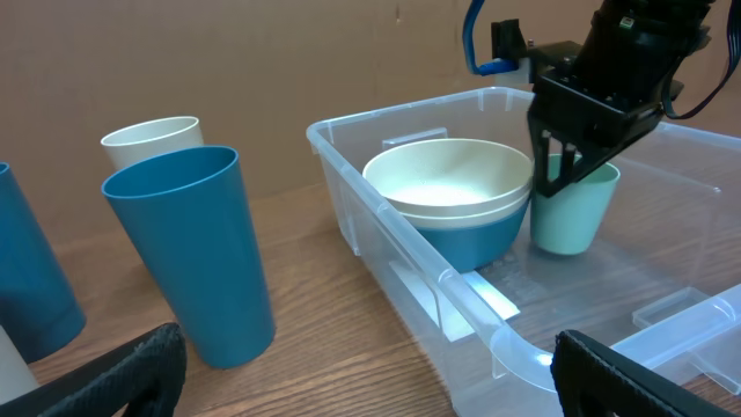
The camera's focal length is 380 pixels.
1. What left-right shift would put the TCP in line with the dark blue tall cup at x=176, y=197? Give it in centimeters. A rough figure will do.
The sideways correction needed to align the end effector with the dark blue tall cup at x=176, y=197 is 12 cm to the left.
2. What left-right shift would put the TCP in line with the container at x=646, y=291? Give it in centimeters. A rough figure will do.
The sideways correction needed to align the end effector with the container at x=646, y=291 is 25 cm to the right.
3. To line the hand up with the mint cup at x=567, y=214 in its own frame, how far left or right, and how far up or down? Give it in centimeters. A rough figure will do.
The alignment correction needed for the mint cup at x=567, y=214 in gripper coordinates is 18 cm to the right and 8 cm down.
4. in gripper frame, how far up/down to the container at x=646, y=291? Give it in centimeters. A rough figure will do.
For the arm to point straight at the container at x=646, y=291, its up/down shift in the gripper's own frame is 14 cm down.
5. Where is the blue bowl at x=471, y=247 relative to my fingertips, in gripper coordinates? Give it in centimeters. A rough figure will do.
The fingertips will meet the blue bowl at x=471, y=247 after a gripper-frame move of 9 cm to the right, 11 cm down and 22 cm forward.
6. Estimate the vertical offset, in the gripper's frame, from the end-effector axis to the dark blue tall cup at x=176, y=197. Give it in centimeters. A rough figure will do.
The up/down offset of the dark blue tall cup at x=176, y=197 from the tool axis, in the gripper's own frame, is 2 cm down.
